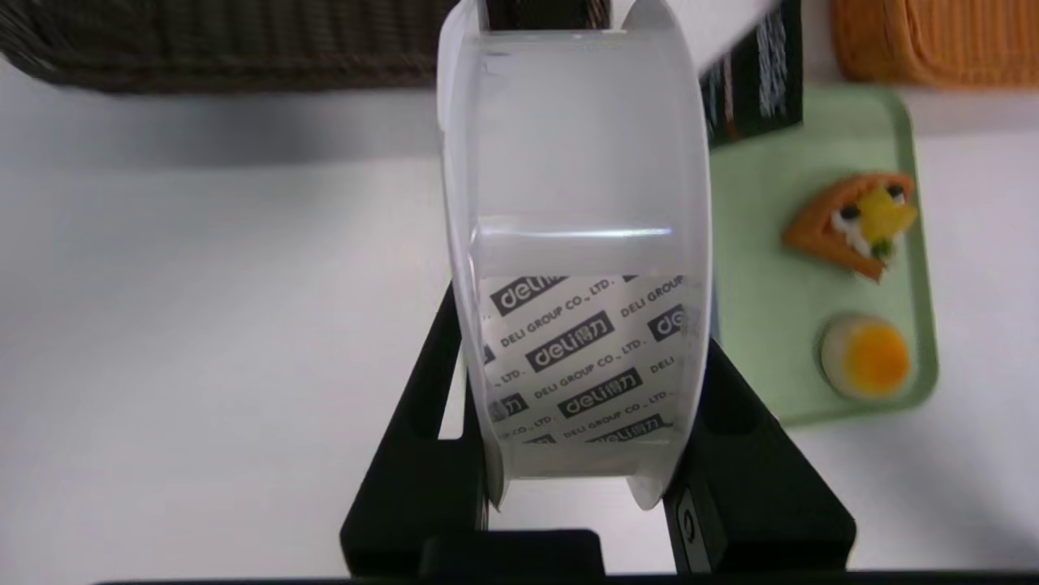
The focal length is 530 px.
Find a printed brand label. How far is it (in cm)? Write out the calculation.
Position in the image: (584, 357)
Edge pixels: (482, 376), (685, 373)
Size in pixels = sqrt((685 - 482)^2 + (376 - 373)^2) = 203 px
Physical size: about 3.1 cm
Distance from the camera = focal length * physical size / size in pixels = 530 * 3.1 / 203 = 8.1 cm
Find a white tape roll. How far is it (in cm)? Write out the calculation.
Position in the image: (580, 244)
Edge pixels: (451, 260), (711, 248)
Size in pixels = sqrt((711 - 451)^2 + (260 - 248)^2) = 260 px
Physical size: about 3.8 cm
Distance from the camera = focal length * physical size / size in pixels = 530 * 3.8 / 260 = 7.7 cm
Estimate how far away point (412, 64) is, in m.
0.349
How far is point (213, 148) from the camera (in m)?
0.340
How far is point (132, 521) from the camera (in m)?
0.321
